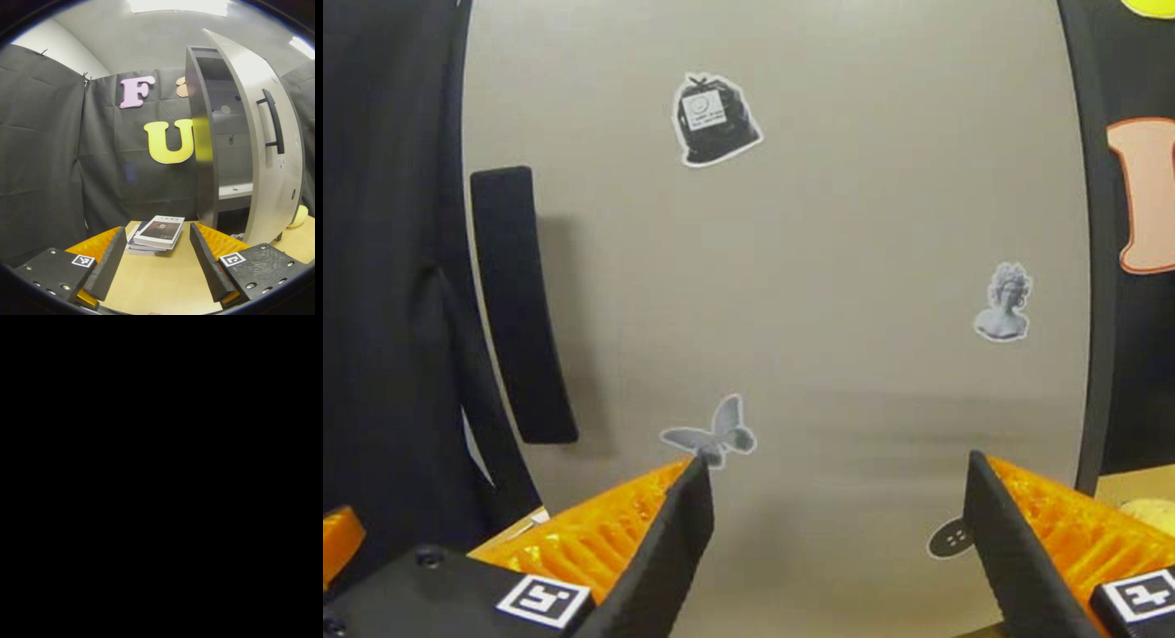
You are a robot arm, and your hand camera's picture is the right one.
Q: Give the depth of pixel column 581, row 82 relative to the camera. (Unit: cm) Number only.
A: 22.8
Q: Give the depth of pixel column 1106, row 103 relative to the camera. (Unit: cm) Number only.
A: 61.4
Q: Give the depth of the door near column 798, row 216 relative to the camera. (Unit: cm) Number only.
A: 23.3
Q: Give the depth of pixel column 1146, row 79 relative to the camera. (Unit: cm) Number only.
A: 57.3
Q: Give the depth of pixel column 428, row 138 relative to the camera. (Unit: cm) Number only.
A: 102.4
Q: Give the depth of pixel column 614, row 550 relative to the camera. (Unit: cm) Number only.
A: 10.8
